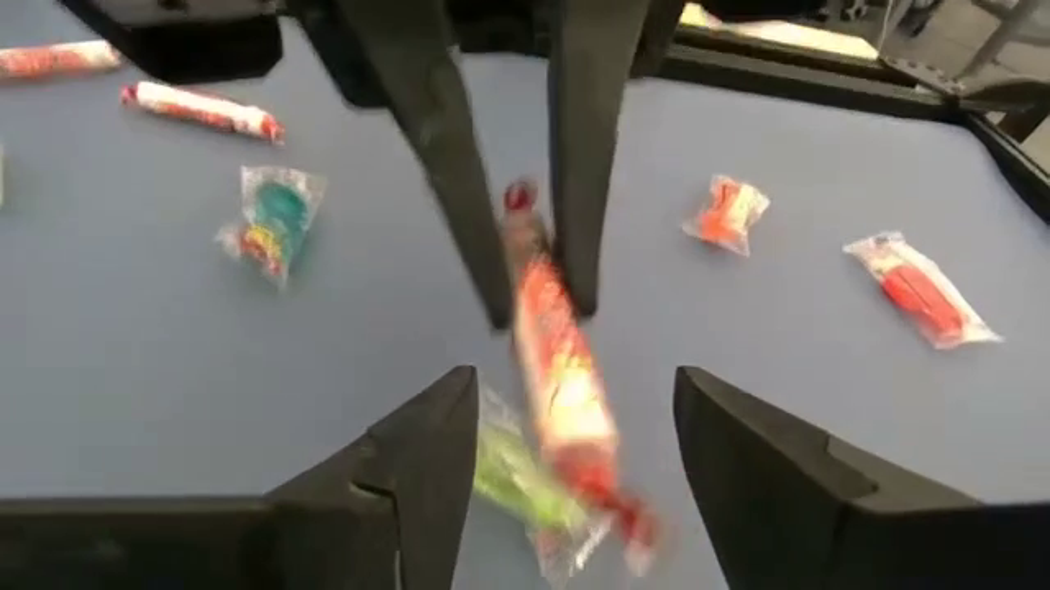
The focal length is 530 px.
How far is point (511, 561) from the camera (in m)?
0.16
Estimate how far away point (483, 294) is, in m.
0.10
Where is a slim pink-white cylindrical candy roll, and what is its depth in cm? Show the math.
Position in the image: (227, 115)
Edge pixels: (124, 89), (283, 128)
Span in pixels = √((283 - 124)² + (128 - 89)²) = 164 px
True span ≈ 7.9 cm
Distance from the camera = focal length × true span / span in pixels = 530 × 7.9 / 164 = 25.5 cm
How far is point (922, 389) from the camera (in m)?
0.24
